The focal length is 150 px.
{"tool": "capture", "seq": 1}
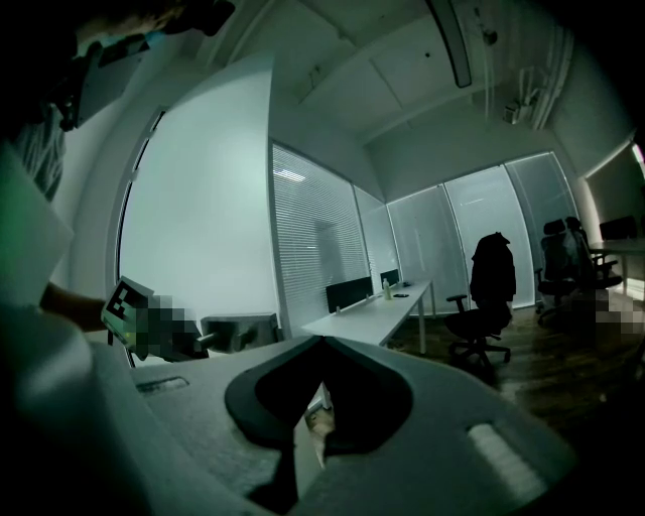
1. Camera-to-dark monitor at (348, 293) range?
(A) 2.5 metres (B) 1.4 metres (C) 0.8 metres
B
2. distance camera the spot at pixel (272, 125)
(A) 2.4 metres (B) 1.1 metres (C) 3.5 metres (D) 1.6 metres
B
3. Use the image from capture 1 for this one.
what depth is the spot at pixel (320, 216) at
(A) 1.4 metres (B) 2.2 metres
A
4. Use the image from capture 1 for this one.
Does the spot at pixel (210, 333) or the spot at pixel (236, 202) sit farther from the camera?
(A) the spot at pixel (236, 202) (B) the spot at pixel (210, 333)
A
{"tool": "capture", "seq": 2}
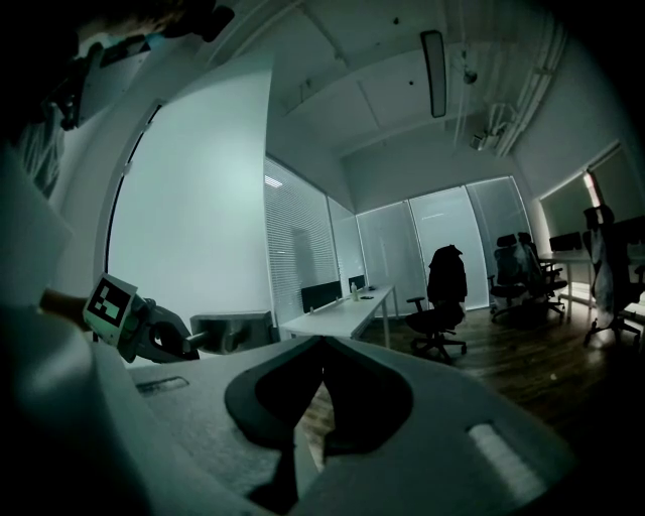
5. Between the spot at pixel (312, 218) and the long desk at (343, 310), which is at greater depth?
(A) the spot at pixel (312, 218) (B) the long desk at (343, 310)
A
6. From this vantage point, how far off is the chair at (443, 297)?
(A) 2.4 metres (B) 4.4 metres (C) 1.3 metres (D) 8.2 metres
C
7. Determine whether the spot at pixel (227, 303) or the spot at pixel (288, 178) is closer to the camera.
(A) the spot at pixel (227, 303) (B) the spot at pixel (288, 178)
A
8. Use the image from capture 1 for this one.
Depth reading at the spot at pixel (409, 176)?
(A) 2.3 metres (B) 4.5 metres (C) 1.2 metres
A
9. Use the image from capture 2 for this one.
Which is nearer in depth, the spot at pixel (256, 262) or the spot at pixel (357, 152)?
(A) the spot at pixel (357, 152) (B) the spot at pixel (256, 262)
B
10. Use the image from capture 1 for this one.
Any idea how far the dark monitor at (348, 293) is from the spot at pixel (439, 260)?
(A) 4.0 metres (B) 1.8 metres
B
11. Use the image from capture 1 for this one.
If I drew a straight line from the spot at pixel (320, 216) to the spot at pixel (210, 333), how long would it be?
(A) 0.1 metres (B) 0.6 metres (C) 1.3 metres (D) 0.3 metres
C
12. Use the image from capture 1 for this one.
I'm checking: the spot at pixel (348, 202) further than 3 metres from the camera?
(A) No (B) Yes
A
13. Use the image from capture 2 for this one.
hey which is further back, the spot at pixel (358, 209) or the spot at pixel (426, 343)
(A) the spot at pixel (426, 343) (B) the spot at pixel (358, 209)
B
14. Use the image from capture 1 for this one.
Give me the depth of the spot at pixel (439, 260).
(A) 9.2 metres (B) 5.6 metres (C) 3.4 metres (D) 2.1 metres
D
